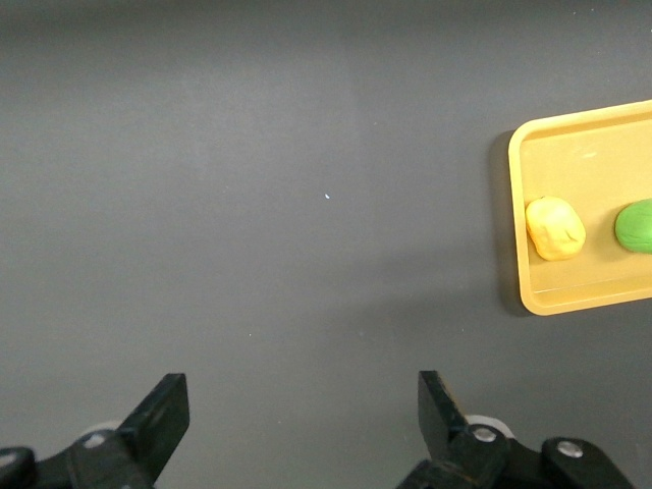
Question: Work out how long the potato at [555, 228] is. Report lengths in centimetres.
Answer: I'd guess 8.5 cm.

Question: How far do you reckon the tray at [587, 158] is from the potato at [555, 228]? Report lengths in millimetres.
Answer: 119 mm

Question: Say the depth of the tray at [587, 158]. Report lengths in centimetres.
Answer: Depth: 52.5 cm.

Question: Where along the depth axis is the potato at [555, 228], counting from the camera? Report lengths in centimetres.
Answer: I'd estimate 49.2 cm.

